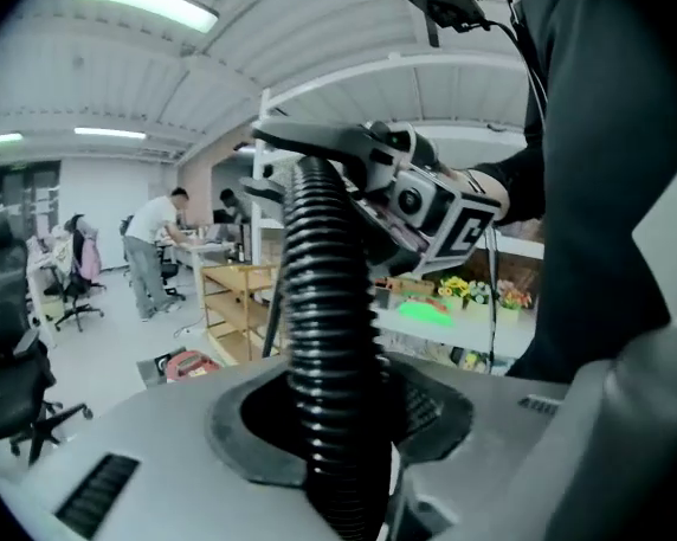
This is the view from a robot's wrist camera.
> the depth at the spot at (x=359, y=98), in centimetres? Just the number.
89.6
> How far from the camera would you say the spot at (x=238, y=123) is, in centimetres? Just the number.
204.7
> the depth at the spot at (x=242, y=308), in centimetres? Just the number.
116.2
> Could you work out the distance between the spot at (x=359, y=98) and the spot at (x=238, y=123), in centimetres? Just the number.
230.7
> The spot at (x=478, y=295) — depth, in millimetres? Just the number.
808
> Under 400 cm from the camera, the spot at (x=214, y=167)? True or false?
True
